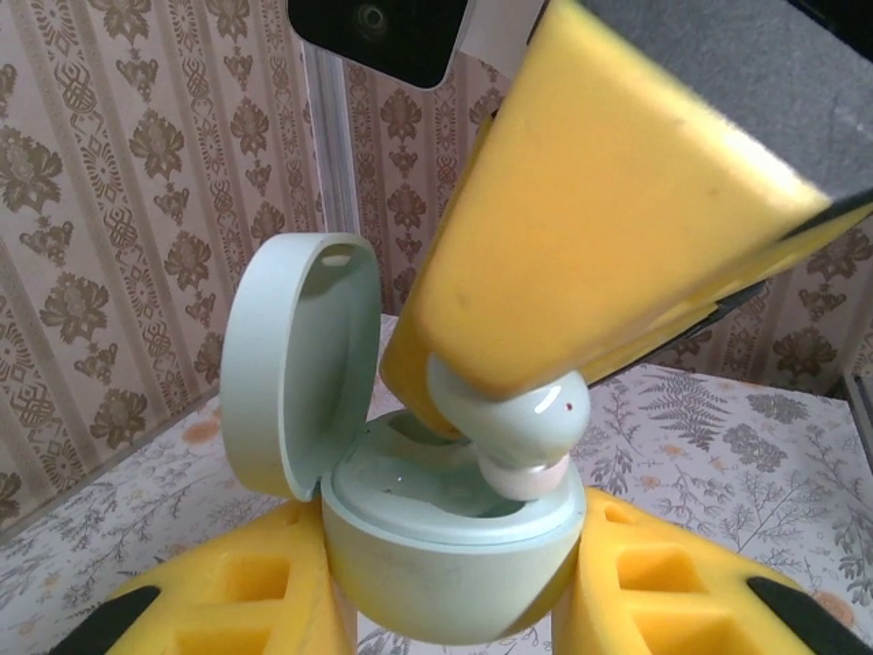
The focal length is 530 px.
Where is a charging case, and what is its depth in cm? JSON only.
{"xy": [444, 560], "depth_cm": 6.2}
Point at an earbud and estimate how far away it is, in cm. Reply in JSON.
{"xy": [525, 435], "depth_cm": 6.1}
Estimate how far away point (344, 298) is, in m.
0.10
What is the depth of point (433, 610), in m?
0.07
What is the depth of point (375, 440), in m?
0.09
